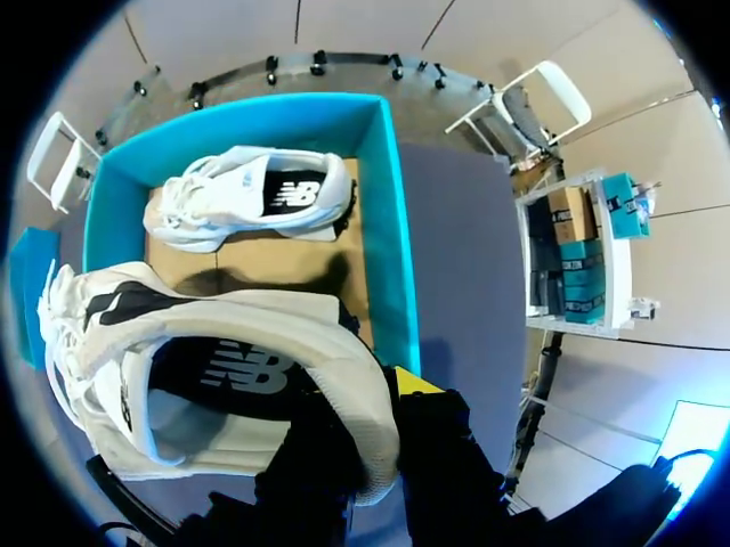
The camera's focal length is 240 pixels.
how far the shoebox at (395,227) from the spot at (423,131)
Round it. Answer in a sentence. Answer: The spot at (423,131) lies at a distance from the shoebox at (395,227) of about 137 centimeters.
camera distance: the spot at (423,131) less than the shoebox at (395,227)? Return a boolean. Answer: False
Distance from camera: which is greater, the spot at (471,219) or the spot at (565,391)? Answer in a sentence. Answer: Of the two, the spot at (471,219) and the spot at (565,391), the farther is the spot at (565,391).
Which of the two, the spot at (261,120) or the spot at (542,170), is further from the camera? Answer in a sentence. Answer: Checking the spot at (261,120) against the spot at (542,170), the farther from the camera turns out to be the spot at (542,170).
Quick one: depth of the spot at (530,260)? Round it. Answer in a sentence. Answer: The estimated depth of the spot at (530,260) from the camera is 128 centimeters.
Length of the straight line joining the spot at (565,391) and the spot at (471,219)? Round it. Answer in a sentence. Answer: The actual distance between the spot at (565,391) and the spot at (471,219) is close to 176 centimeters.
